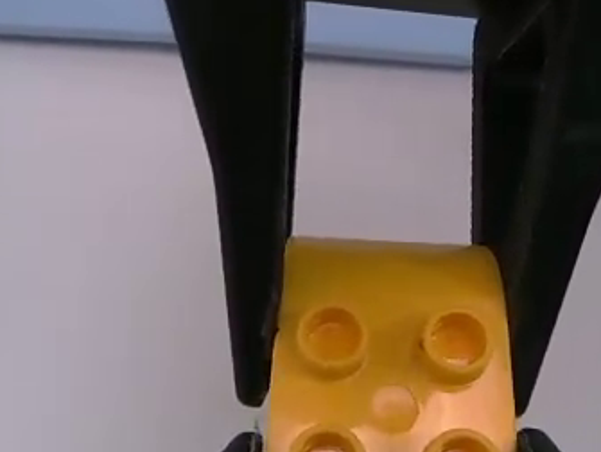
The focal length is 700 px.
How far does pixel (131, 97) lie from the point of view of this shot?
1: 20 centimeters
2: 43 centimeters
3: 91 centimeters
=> 2
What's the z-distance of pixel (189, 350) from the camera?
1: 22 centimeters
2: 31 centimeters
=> 2
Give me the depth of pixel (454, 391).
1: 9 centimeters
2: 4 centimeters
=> 1
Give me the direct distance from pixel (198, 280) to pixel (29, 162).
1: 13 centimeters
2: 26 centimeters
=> 1
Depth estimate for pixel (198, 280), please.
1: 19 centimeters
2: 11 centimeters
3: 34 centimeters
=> 3
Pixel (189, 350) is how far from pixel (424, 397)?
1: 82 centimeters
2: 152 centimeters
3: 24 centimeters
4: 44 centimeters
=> 3
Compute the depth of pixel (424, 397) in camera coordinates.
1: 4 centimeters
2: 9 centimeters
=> 2
